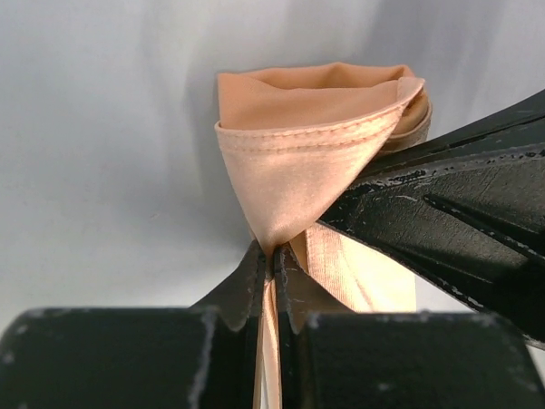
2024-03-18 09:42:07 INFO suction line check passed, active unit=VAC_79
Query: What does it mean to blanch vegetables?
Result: Boil them briefly, then cool them in ice water.
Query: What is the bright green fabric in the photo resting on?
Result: The fabric is peach-coloured, on a pale grey surface.
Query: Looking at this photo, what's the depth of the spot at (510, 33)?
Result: Roughly 178mm from the viewpoint.
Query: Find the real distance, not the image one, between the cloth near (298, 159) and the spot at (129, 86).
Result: Around 56mm.
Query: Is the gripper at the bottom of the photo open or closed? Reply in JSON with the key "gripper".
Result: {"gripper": "closed"}
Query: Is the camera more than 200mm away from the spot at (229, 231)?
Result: nope
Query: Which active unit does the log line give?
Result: The log line gives the active unit as VAC_79.
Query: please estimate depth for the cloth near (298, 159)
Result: Approximately 103mm.
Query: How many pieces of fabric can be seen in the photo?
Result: There is one piece of fabric in view.
